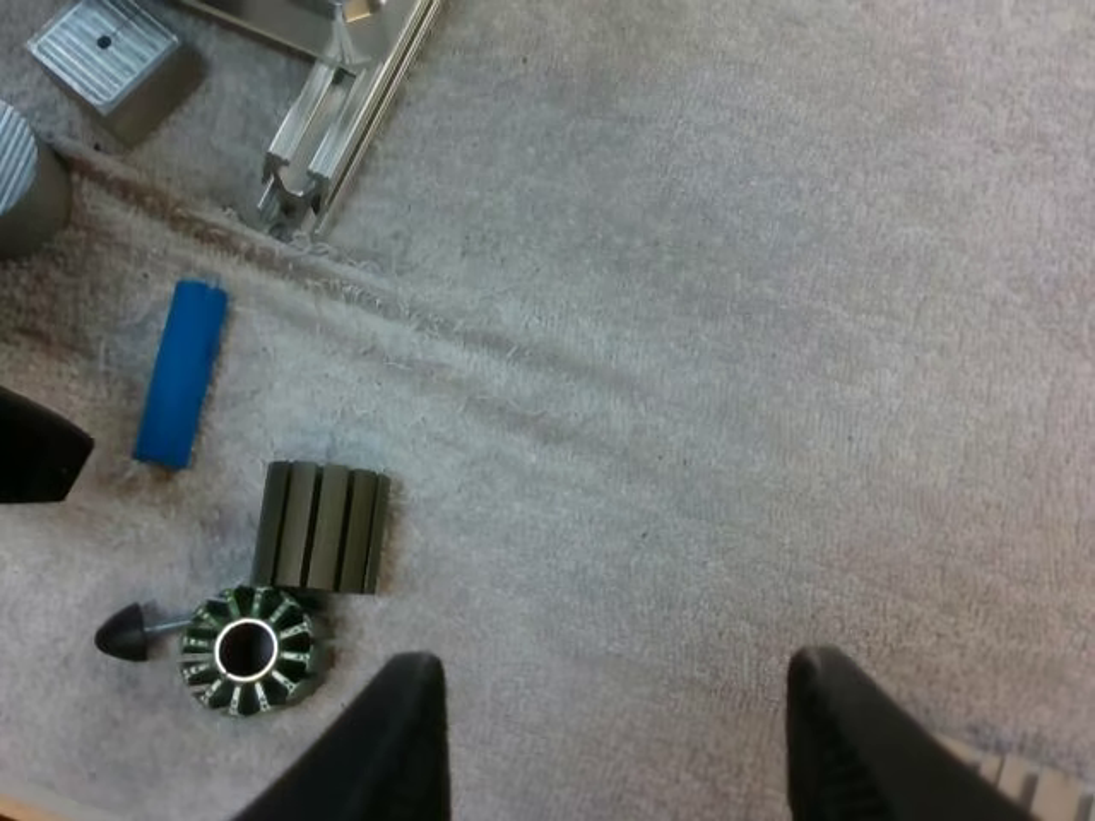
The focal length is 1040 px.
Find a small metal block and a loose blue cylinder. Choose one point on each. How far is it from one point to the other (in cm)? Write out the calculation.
Small metal block: pixel (103, 52), depth ~ 36.4 cm
Loose blue cylinder: pixel (180, 370), depth ~ 35.8 cm
Gap across the image ~ 11.4 cm
Depth gap = 36.4 - 35.8 = 0.6 cm
Distance = sqrt(gap across the image**2 + depth gap**2) = sqrt(11.4**2 + 0.6**2) = 11.4 cm
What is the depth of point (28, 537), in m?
0.358
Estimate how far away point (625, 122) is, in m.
0.403
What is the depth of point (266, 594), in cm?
32.4
